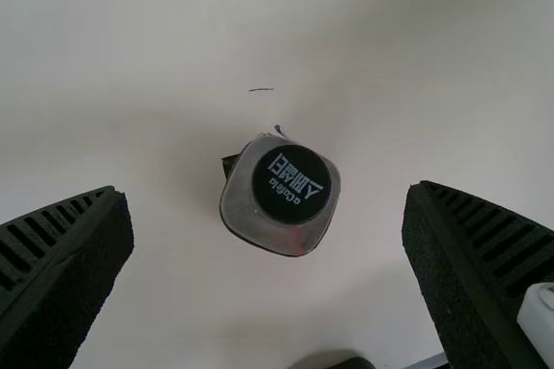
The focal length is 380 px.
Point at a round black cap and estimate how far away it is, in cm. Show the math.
Position in the image: (291, 182)
Edge pixels: (252, 184), (330, 184)
Span in the image = 330 - 252 = 78 px
Real span: about 3.6 cm
Distance from the camera = focal length * real span / span in the image = 380 * 3.6 / 78 = 17.5 cm
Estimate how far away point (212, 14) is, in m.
0.360
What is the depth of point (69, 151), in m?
0.319
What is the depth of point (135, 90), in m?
0.336
